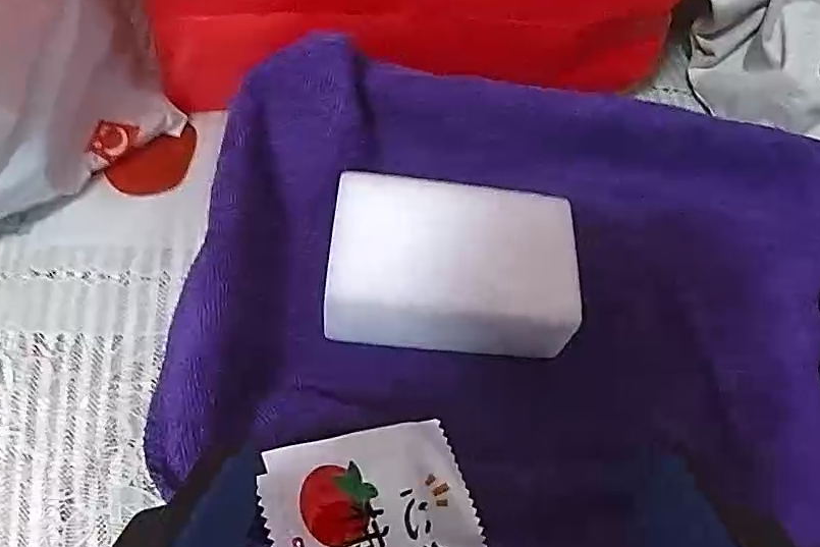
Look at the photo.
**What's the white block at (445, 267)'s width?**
Roughly 54 millimetres

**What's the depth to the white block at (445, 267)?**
Roughly 192 millimetres

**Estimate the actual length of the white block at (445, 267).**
Roughly 79 millimetres

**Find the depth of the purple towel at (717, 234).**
Roughly 262 millimetres

